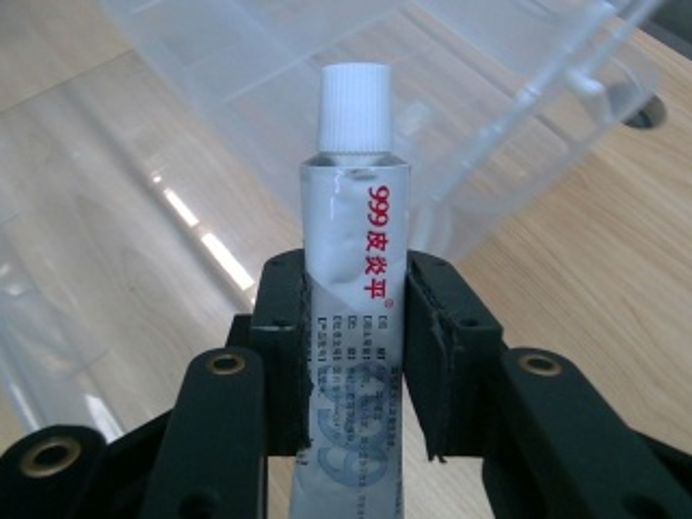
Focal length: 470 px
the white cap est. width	1.3 cm
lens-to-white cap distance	8.7 cm
